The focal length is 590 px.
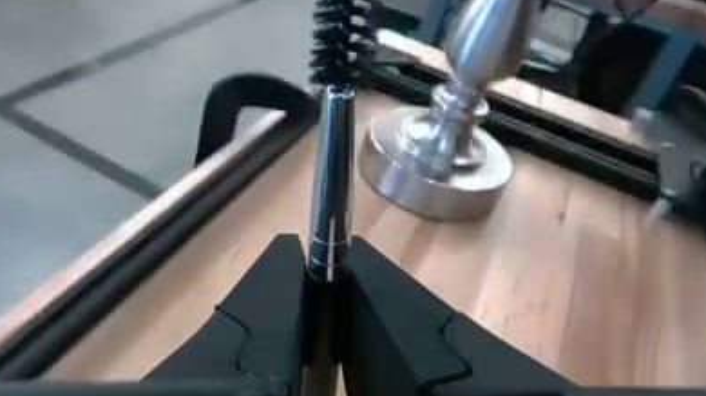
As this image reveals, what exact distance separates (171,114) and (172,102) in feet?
0.31

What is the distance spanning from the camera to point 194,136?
1.97 m

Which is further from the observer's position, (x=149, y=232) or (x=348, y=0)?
(x=149, y=232)

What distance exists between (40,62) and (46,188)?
809 millimetres

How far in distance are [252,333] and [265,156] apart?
1.372ft

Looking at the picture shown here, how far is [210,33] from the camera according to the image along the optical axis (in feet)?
8.80

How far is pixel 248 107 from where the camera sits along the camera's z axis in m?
0.51

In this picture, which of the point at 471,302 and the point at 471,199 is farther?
the point at 471,199

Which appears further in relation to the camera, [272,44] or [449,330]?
[272,44]

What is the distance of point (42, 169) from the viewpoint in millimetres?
1634

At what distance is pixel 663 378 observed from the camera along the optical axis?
16.26 inches

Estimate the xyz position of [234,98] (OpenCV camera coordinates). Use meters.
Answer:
(-0.104, -0.087, 0.499)

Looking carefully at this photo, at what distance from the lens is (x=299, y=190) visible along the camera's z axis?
0.47m

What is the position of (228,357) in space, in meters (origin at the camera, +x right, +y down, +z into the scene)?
(-0.013, 0.017, 0.062)

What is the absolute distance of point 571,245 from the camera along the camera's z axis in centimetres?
50.6

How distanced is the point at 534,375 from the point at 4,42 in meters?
2.60

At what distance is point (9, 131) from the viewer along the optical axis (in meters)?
1.73
